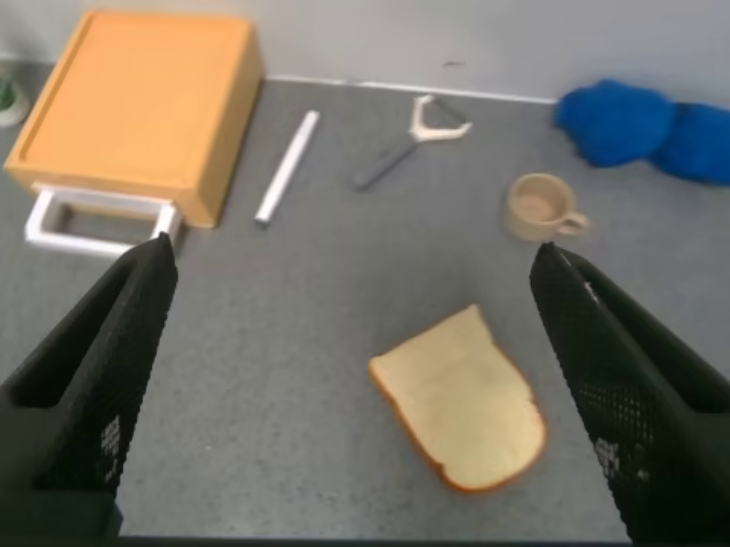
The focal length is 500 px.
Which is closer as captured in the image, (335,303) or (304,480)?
(304,480)

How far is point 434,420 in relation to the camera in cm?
40.1

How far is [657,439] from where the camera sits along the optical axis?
0.083 metres

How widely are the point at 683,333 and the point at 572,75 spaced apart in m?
0.270

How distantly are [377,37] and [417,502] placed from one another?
0.438m

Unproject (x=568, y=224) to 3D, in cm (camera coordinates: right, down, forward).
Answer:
(18.6, -4.6, 47.7)

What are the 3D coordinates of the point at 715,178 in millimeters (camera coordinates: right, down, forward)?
(323, -88, 490)

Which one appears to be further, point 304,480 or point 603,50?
point 603,50

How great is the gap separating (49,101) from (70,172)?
0.104m

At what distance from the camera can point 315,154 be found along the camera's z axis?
52.9 centimetres

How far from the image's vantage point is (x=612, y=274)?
47.5 centimetres

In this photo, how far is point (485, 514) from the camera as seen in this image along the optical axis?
15.50 inches

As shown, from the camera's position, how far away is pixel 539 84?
536 mm

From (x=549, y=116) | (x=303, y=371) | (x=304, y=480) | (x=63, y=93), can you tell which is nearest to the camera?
(x=304, y=480)

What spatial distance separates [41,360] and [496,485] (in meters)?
0.378

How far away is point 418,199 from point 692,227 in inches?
10.05

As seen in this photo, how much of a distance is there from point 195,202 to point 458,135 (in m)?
0.279

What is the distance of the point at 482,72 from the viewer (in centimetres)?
53.2

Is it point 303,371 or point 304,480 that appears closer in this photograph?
point 304,480

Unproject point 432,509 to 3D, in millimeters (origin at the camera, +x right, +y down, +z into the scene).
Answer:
(53, 187, 394)

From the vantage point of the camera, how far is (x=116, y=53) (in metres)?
0.494

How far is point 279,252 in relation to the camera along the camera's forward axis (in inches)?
19.02

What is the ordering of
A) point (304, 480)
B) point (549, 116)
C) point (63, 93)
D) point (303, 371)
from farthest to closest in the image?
point (549, 116) → point (63, 93) → point (303, 371) → point (304, 480)
